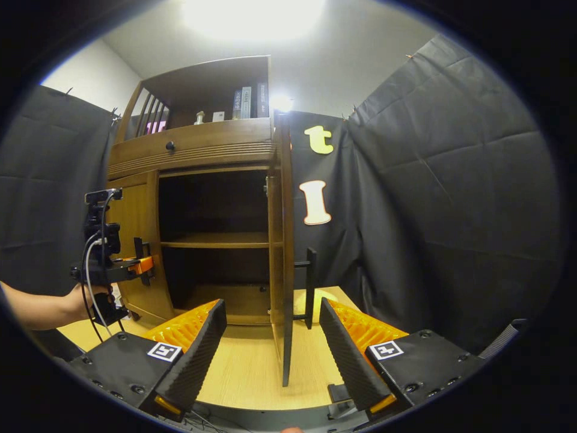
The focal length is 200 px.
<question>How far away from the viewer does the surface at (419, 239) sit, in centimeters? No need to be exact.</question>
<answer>68 cm.</answer>
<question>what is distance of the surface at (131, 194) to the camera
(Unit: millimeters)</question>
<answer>Maybe 387 mm.</answer>
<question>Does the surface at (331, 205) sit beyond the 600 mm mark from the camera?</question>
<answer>Yes</answer>
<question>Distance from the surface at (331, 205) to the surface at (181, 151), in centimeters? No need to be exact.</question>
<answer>Around 98 cm.</answer>
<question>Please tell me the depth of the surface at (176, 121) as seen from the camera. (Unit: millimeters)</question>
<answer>It's about 769 mm away.</answer>
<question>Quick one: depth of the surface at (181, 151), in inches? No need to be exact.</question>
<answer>Around 17 in.</answer>
